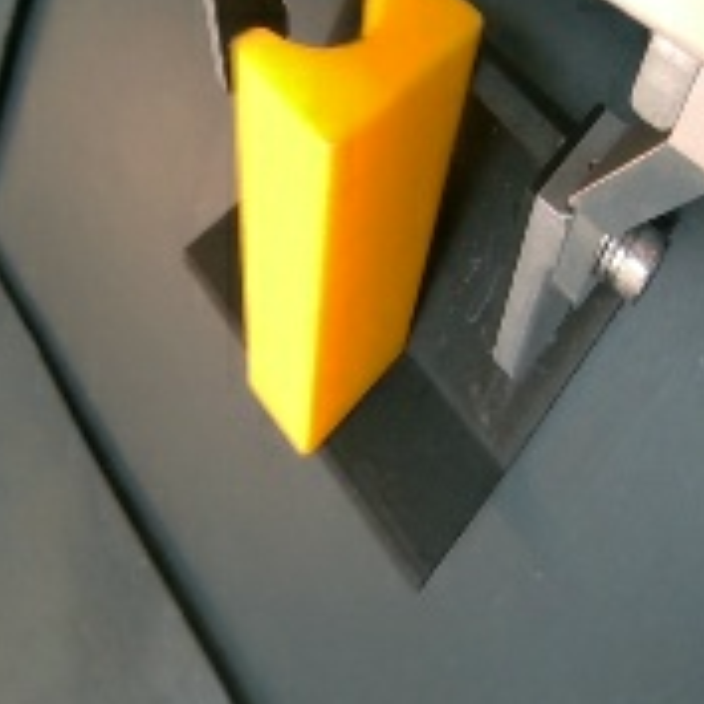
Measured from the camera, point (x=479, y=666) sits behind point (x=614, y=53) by 4.7 cm.
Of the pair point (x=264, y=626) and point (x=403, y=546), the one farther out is point (x=264, y=626).
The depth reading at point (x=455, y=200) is 19.9 cm.
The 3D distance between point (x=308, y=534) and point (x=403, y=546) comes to 7.3 cm.
